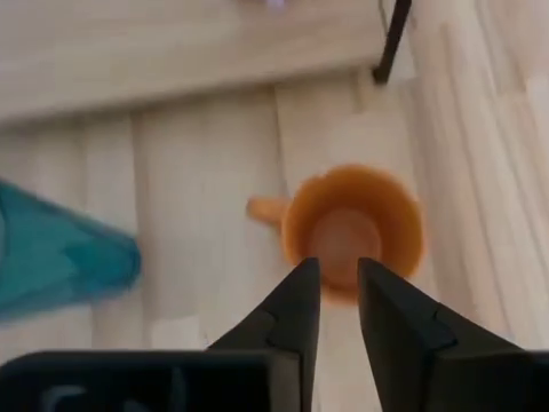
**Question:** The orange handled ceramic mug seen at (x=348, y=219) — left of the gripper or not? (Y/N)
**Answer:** N

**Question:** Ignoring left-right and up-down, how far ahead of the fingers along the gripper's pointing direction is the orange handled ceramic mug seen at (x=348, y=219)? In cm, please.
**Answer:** 19.5 centimetres

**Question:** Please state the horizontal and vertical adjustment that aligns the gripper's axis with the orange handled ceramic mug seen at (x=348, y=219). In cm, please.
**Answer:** 2.3 centimetres right and 6.3 centimetres down

